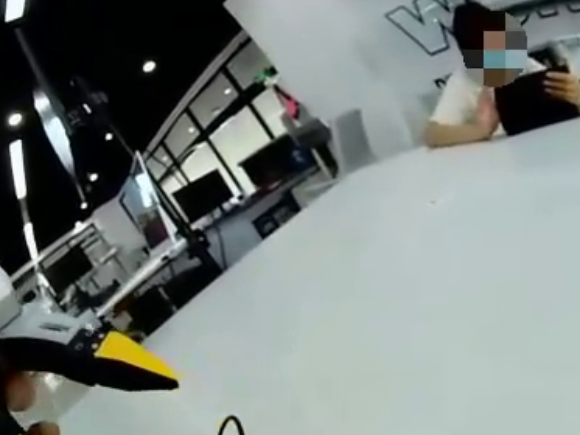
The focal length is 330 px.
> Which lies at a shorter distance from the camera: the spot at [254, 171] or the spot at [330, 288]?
spot at [330, 288]
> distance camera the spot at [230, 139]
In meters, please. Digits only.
3.91
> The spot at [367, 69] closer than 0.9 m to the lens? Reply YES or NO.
NO.
